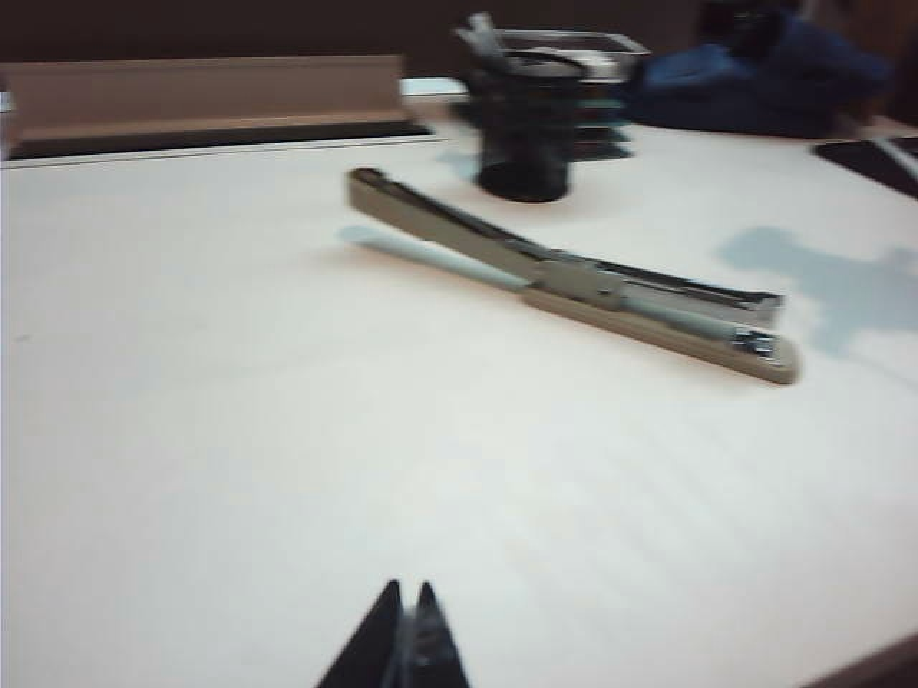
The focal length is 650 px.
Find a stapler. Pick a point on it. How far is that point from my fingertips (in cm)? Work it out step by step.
Where the fingertips would meet: at (407, 606), depth ≈ 9.5 cm
Stapler: at (703, 321), depth ≈ 36.9 cm
Ahead = object depth − fingertip depth = 36.9 − 9.5 = 27.4 cm
Right of the fingertips ≈ 14.1 cm
Down from the fingertips ≈ -5.1 cm
Straight-line distance = √(ahead² + right² + down²) = √(27.4² + 14.1² + (-5.1)²) = 31.2 cm
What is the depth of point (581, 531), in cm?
26.7
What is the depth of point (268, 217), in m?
0.481
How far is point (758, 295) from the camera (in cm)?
35.8
